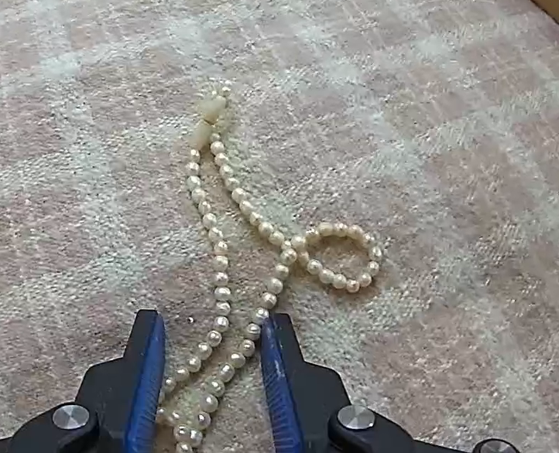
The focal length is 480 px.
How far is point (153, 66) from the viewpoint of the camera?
154 millimetres

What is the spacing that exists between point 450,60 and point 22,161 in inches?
6.31

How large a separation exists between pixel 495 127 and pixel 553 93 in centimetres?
4.5

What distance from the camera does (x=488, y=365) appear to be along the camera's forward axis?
12.6 centimetres

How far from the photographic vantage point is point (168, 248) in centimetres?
12.8

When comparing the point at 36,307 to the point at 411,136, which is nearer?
the point at 36,307

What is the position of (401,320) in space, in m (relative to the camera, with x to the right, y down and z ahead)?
(0.034, 0.026, 0.129)

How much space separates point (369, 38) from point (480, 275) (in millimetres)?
97

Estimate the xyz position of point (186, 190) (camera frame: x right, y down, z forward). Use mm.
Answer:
(-27, -10, 136)

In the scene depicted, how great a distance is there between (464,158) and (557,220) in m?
0.04

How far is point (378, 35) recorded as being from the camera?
17.3 cm

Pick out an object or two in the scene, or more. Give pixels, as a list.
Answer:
- long pearl necklace (218, 253)

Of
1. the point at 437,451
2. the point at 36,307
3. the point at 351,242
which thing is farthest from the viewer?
the point at 351,242

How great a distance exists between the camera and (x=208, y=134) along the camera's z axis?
0.473 ft

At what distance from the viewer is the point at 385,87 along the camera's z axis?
162mm

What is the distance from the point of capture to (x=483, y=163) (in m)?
0.15

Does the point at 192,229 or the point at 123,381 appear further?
the point at 192,229

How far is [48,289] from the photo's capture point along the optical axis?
11.8 centimetres
